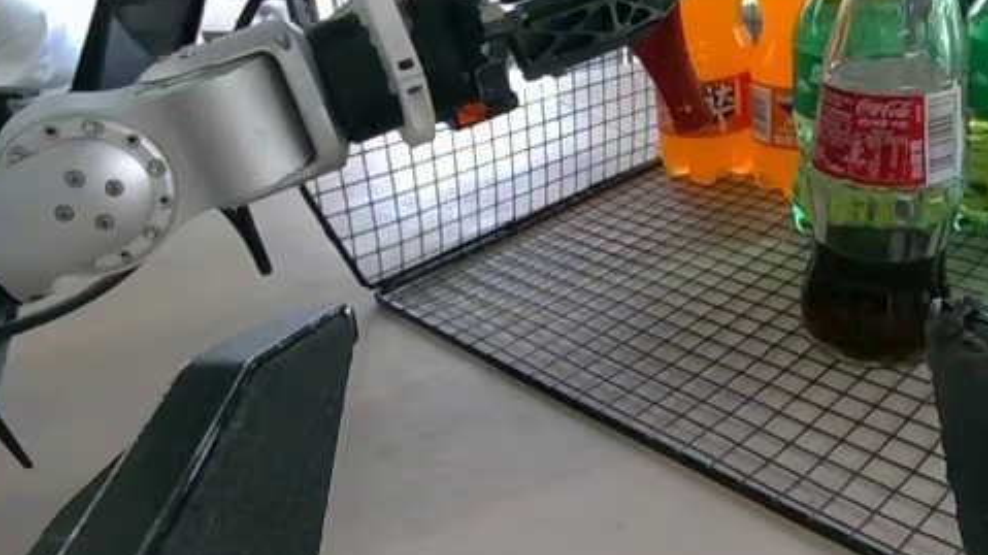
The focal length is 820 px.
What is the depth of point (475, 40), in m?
0.29
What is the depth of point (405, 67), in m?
0.29
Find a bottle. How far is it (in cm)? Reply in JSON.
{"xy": [890, 124], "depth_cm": 27.6}
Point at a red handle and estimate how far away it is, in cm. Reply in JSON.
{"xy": [661, 52], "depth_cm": 34.9}
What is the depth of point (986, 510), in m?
0.08
